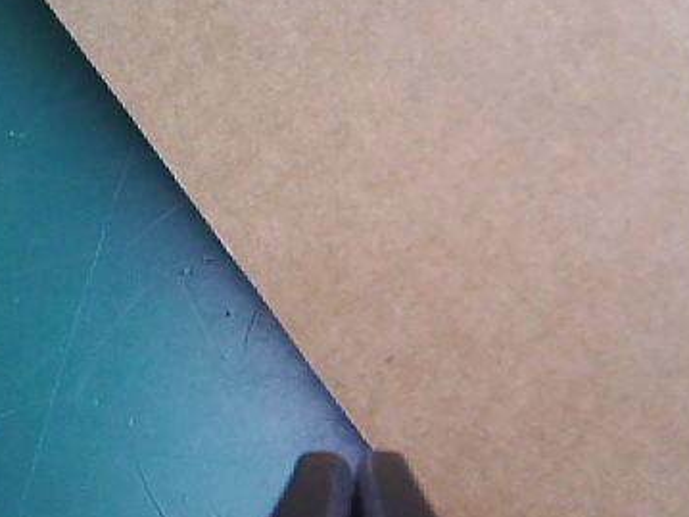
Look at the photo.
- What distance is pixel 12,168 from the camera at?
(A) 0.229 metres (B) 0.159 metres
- (A) 0.229 metres
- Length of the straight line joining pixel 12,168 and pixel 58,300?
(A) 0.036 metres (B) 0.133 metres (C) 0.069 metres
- (A) 0.036 metres
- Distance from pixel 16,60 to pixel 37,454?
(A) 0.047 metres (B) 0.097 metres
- (B) 0.097 metres
